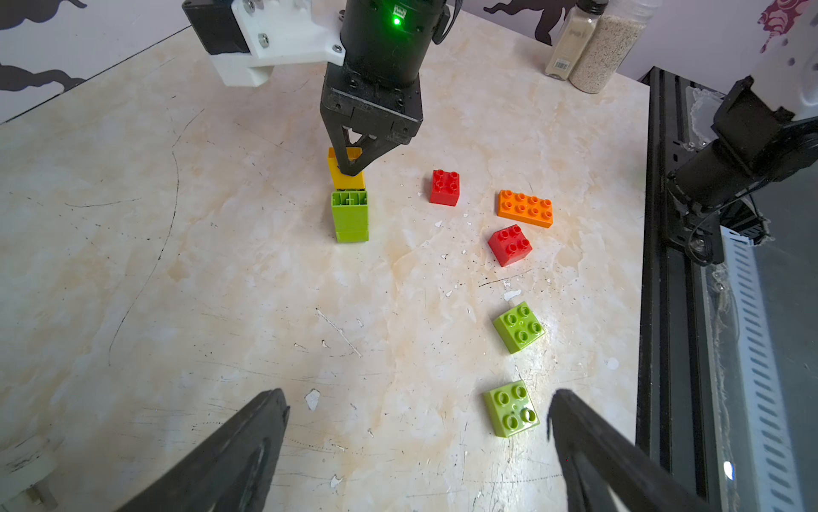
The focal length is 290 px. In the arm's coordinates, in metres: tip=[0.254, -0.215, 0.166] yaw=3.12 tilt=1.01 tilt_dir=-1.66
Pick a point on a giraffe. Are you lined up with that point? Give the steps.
Giraffe: pixel (350, 216)
Spot straight below the gripper: (392, 419)
Offset right in the image ≈ -0.045 m
Offset up in the image ≈ 0.149 m
Image right, in the arm's axes = (cos(yaw), sin(yaw)) = (cos(3.12), sin(3.12)) = (-1.000, 0.022)
Image up, in the arm's axes = (-sin(yaw), cos(yaw)) = (-0.022, -1.000)
Move = offset right · image right + offset up · image up = -0.045 · (-1.000, 0.022) + 0.149 · (-0.022, -1.000) = (0.042, -0.150) m
New position = tip + move = (0.254, -0.215) + (0.042, -0.150) = (0.296, -0.365) m
Distance to move = √(0.042² + (-0.150)²) = 0.156 m
Lined up (within 0.02 m)? 0.156 ≥ 0.02, so no
